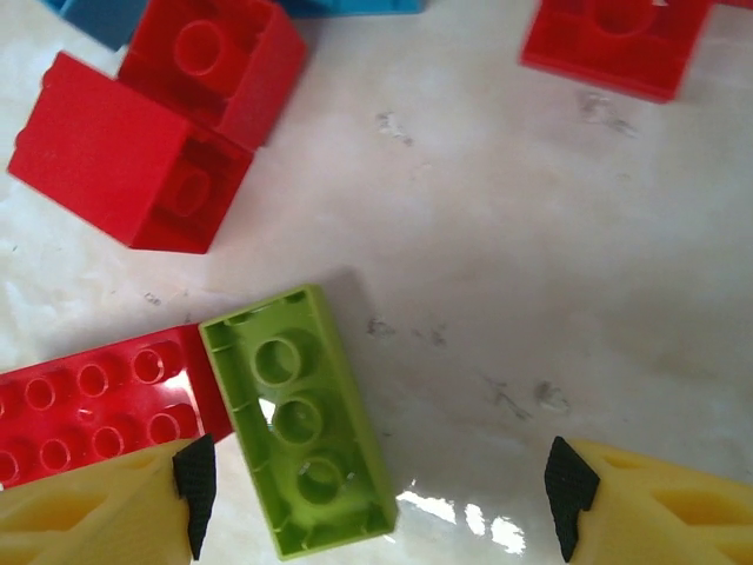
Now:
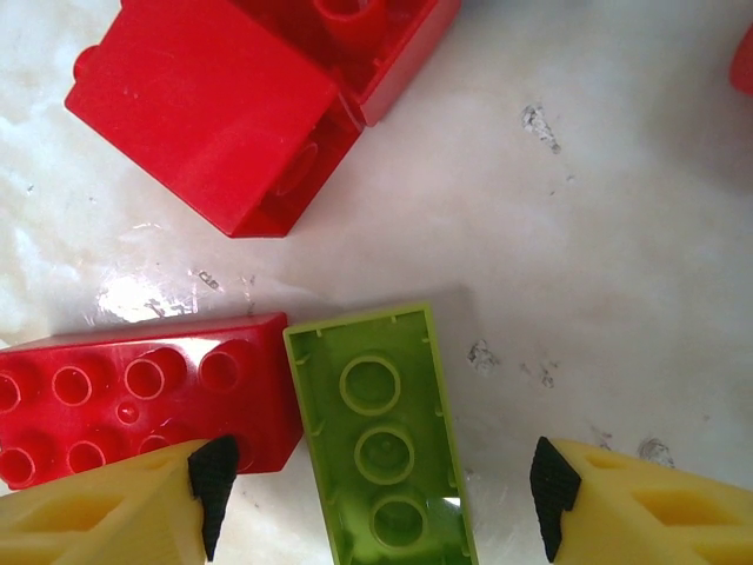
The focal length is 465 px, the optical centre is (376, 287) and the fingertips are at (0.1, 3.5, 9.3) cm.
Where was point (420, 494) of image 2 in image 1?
[337, 456]
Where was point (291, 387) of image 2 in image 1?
[210, 372]
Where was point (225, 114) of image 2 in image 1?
[115, 157]
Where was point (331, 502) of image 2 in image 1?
[257, 469]
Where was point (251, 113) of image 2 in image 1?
[131, 153]
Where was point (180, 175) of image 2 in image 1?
[90, 208]
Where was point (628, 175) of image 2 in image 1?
[473, 153]
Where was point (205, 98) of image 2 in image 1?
[100, 148]
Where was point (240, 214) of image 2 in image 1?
[135, 229]
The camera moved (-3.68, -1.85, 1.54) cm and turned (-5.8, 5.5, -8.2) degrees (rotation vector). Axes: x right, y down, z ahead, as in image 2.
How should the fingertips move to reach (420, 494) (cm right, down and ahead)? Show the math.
Same point in image 1: (337, 456)
Lens distortion: small
Without the rotation = (337, 456) rotated by (5.8, -5.5, 8.2) degrees = (273, 396)
Disparity in x = 273 - 420 = -147 px
Pixels from centre = 273 - 376 = -103 px
Depth = (focal length × move right - pixels from centre × move ahead) / disparity = (465 × (-3.68) - (-103) × 1.54) / (-147) = (-1711.2 - (-158.62)) / (-147) = -1552.58 / (-147) = 10.6 cm
Right of the camera = (x - centre x) × depth / focal length = (420 - 376) × 10.6 / 465 = 1.0 cm
Down from the camera = (y - centre y) × depth / focal length = (494 - 287) × 10.6 / 465 = 4.7 cm
From the fingertips = (right, down, depth) - fingertips = (1.0, 4.7, 10.6) - (0.1, 3.5, 9.3) = (0.9, 1.2, 1.3) cm
Between the fingers? maybe
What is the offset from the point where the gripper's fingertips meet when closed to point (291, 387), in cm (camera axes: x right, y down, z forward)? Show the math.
Same point in image 1: (210, 372)
Lens distortion: small
Without the rotation = (210, 372) rotated by (5.8, -5.5, 8.2) degrees = (152, 298)
Disparity in x = 152 - 291 = -139 px
Pixels from centre = 152 - 376 = -224 px
Depth = (focal length × move right - pixels from centre × move ahead) / disparity = (465 × (-3.68) - (-224) × 1.54) / (-139) = (-1711.2 - (-344.96)) / (-139) = -1366.24 / (-139) = 9.8 cm
Right of the camera = (x - centre x) × depth / focal length = (291 - 376) × 9.8 / 465 = -1.8 cm
Down from the camera = (y - centre y) × depth / focal length = (387 - 287) × 9.8 / 465 = 2.1 cm
From the fingertips = (right, down, depth) - fingertips = (-1.8, 2.1, 9.8) - (0.1, 3.5, 9.3) = (-1.9, -1.4, 0.5) cm
Between the fingers? maybe
